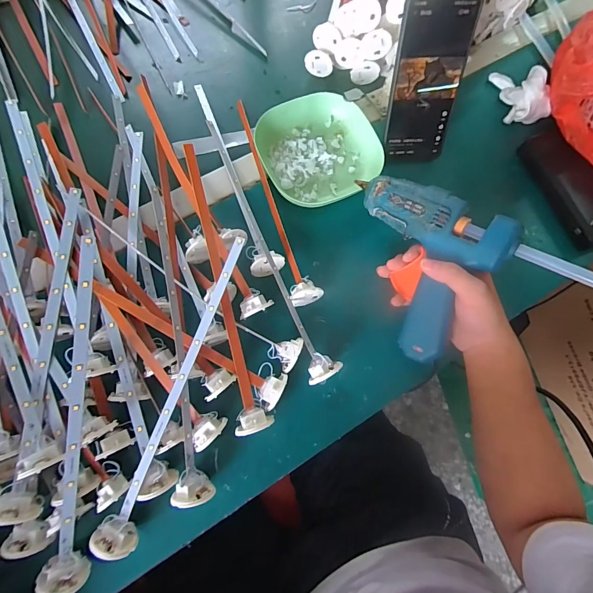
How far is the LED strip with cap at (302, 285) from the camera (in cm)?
42.4
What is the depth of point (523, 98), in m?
0.45
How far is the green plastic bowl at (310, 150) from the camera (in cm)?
44.1
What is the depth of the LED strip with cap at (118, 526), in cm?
32.1
